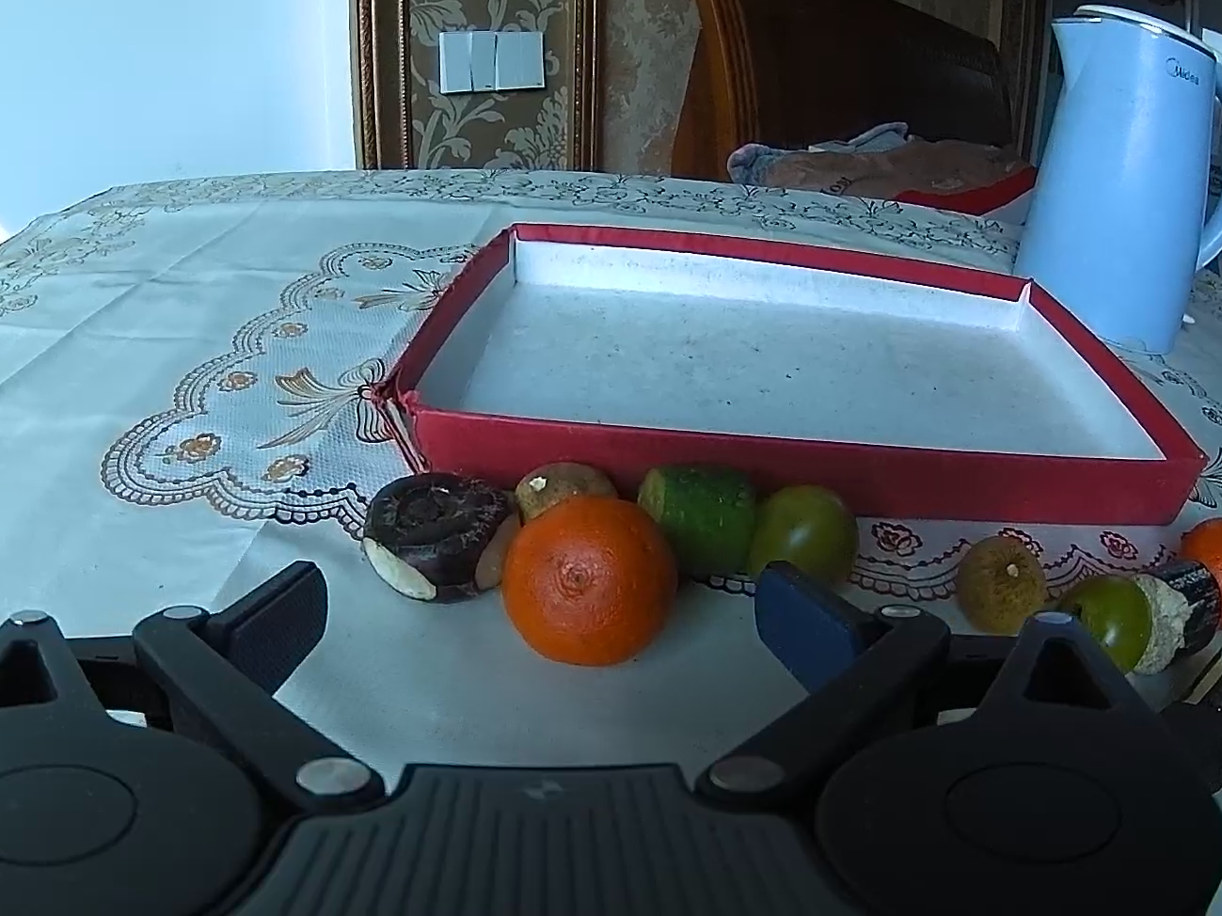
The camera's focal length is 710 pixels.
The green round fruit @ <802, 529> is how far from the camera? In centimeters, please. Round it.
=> The green round fruit @ <802, 529> lies at roughly 18 centimeters from the camera.
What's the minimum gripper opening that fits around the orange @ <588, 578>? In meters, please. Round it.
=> The estimated width of the orange @ <588, 578> is 0.04 meters.
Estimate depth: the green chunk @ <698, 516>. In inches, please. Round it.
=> Relative to the camera, the green chunk @ <698, 516> sits at a depth of 7 inches.
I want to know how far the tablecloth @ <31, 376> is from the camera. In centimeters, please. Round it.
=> The tablecloth @ <31, 376> appears at a camera distance of 30 centimeters.
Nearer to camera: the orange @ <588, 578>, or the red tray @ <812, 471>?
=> For the orange @ <588, 578> versus the red tray @ <812, 471>, closer to the camera is the orange.
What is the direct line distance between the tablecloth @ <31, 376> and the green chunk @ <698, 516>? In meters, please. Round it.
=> Taking depth into account, the tablecloth @ <31, 376> and the green chunk @ <698, 516> are 0.33 meters apart.
